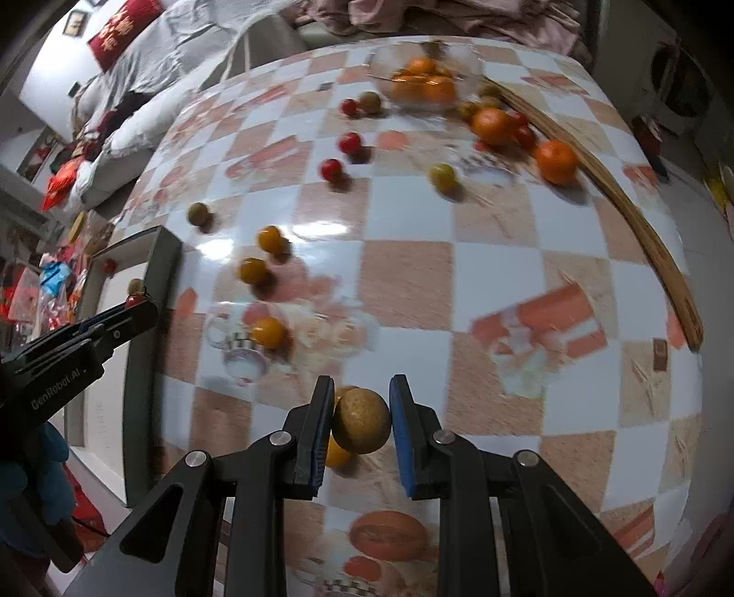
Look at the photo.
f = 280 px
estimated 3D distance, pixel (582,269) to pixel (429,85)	219 millimeters
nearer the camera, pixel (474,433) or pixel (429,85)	pixel (474,433)
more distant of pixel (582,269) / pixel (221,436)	pixel (221,436)
